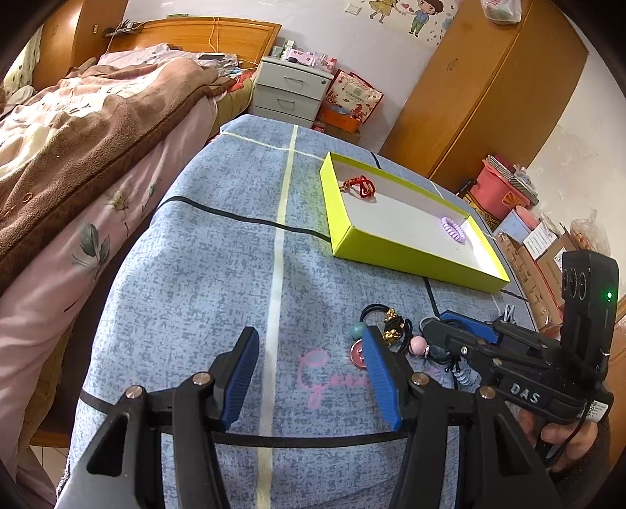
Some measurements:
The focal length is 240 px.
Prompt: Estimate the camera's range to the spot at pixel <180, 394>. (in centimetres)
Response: Around 6.5 centimetres.

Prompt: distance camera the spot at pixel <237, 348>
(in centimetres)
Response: Around 9.7 centimetres.

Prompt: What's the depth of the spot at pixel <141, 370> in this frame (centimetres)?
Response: Around 9.7 centimetres.

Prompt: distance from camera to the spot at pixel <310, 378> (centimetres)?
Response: Around 13.3 centimetres.

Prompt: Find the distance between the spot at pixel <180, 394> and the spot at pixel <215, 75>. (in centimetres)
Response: Around 135.9 centimetres.

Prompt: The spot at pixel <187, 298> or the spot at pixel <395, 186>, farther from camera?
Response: The spot at pixel <395, 186>.

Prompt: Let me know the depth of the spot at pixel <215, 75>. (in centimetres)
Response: Around 85.1 centimetres.

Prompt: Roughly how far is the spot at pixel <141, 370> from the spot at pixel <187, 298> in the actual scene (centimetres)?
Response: Around 5.4 centimetres.

